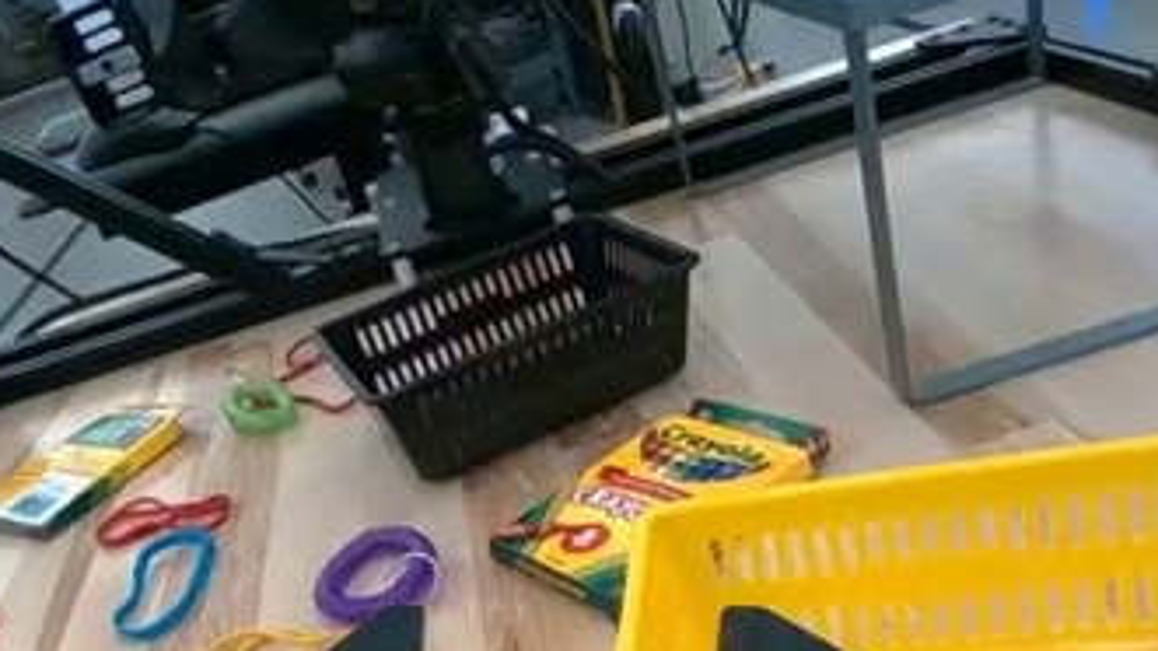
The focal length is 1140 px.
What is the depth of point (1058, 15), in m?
0.726
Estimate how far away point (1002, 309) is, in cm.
47.4
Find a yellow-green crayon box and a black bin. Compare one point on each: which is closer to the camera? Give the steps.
Yellow-green crayon box: at (78, 470), depth ≈ 60.1 cm
Black bin: at (498, 351), depth ≈ 46.4 cm
Depths: 46.4 < 60.1
Answer: black bin
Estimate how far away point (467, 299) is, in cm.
56.2
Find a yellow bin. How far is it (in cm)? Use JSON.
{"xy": [1110, 593], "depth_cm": 29.5}
